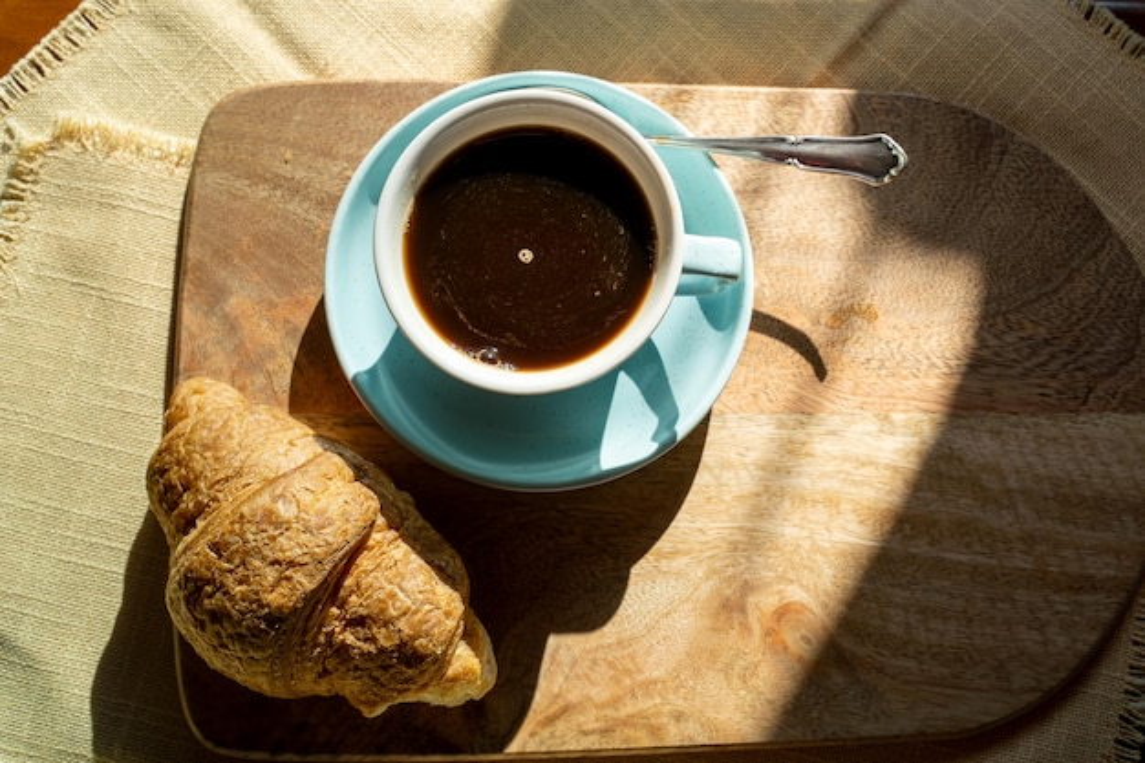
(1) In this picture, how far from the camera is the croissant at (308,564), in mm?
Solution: about 494 mm
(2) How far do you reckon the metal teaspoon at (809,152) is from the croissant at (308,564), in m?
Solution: about 0.233 m
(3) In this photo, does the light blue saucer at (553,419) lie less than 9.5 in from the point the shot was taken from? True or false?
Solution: false
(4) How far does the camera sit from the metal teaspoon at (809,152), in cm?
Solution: about 55.9 cm
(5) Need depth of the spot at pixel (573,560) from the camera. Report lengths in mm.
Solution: about 559 mm
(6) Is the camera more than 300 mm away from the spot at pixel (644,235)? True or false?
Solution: true
